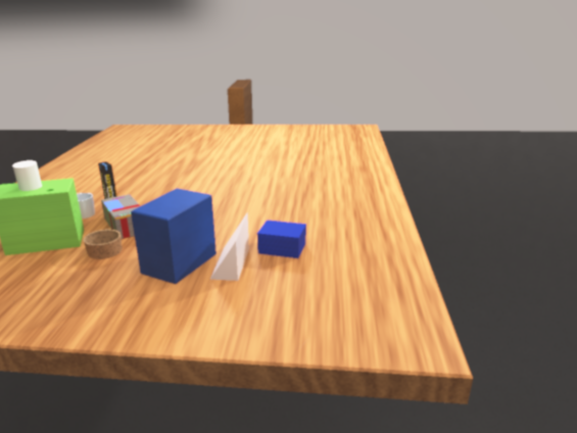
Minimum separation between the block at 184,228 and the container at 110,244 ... 5 cm
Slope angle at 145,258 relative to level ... 90°
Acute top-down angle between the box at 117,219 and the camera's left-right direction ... 58°
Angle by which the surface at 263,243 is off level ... 90°
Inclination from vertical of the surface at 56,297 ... 90°
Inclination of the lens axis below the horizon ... 24°
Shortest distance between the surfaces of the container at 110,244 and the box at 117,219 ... 1 cm
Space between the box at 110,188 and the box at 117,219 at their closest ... 1 cm
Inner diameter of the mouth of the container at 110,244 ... 4 cm
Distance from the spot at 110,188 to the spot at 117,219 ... 9 cm
